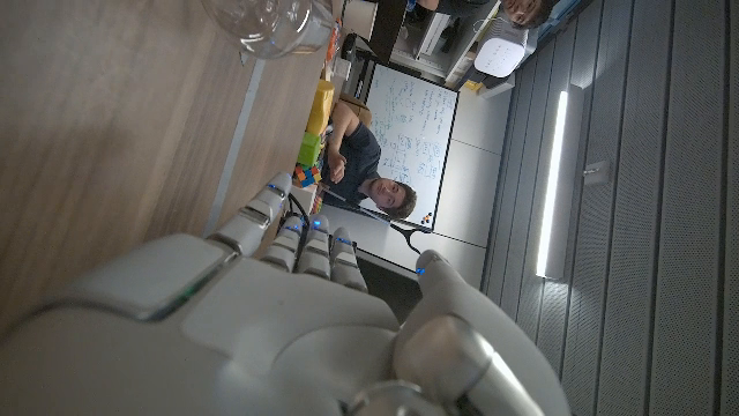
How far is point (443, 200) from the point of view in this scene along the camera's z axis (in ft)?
7.46

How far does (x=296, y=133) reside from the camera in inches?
17.63

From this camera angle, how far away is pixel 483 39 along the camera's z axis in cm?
179.0

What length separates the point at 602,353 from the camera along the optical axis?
1.25 meters

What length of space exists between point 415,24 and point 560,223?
1813 millimetres

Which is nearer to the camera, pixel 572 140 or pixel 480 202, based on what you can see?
pixel 572 140

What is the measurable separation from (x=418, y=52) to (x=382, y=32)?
158.9cm

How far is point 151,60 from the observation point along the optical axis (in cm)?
12.4

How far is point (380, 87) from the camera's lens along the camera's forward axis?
6.743ft

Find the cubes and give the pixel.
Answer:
(315,121)

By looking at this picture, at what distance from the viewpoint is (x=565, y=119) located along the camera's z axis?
5.479 feet

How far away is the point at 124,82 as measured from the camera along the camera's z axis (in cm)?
11.3

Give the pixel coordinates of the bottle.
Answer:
(265, 23)

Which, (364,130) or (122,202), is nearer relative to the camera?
(122,202)

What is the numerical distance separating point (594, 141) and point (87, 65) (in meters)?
2.13

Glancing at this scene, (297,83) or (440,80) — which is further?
(440,80)

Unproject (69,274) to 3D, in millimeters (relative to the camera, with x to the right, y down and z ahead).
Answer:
(-128, 24, 111)

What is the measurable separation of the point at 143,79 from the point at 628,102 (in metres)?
2.10

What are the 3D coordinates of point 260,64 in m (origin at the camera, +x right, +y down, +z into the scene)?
(-0.098, -0.131, 0.242)
